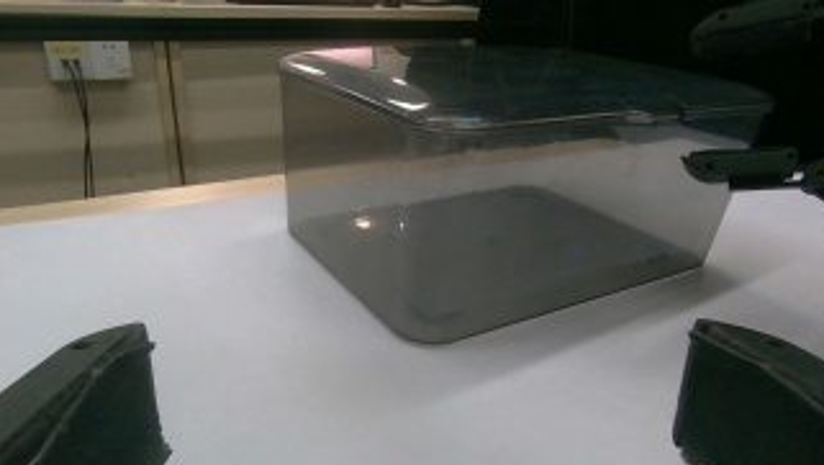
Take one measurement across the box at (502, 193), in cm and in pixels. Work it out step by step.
Real size ≈ 25.0 cm
Edges: (288, 193), (727, 193)
Apparent size = 727 − 288 = 439 px
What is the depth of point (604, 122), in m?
0.235
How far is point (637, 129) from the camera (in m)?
0.248
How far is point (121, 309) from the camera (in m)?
0.274
